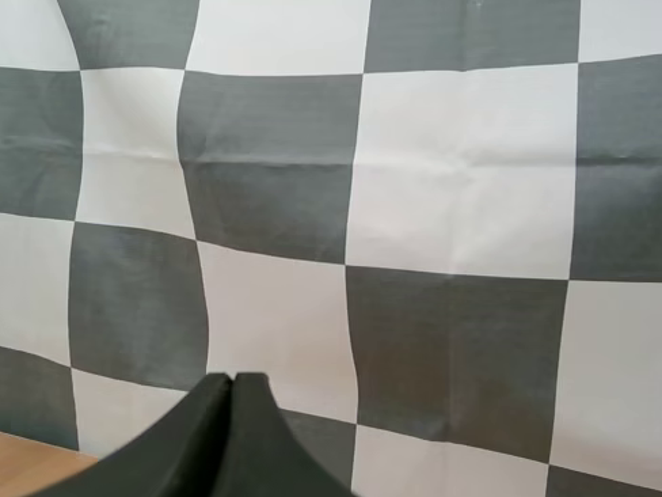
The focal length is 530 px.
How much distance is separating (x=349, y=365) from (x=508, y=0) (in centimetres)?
31.3

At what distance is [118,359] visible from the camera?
527 mm

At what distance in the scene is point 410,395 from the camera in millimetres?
437

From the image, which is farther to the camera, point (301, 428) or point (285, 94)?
point (301, 428)

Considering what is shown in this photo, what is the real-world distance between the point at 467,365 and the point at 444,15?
0.889 feet

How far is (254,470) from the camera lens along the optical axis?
0.071 metres

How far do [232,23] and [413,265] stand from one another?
26.5 cm

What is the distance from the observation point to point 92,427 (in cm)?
54.5

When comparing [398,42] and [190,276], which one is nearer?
[398,42]

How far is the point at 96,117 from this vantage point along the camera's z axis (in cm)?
50.3

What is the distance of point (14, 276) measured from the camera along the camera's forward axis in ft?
1.827

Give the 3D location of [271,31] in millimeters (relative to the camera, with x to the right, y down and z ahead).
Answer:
(-51, -186, 449)

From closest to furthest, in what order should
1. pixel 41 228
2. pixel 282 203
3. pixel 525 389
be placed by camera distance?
pixel 525 389 < pixel 282 203 < pixel 41 228

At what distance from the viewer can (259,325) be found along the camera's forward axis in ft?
1.556

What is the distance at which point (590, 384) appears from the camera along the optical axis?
38.1 cm

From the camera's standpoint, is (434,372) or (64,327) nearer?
(434,372)

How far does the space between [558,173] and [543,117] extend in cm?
4.2

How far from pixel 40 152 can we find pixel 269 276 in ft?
0.958

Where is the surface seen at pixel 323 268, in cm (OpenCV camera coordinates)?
(-0.7, 1.6, 42.4)

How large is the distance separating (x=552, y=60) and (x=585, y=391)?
0.237m

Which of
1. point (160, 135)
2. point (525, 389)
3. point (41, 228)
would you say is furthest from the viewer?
point (41, 228)

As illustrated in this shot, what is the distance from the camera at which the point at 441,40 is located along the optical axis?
1.348 feet

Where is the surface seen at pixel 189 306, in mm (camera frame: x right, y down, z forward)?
(-137, 56, 499)
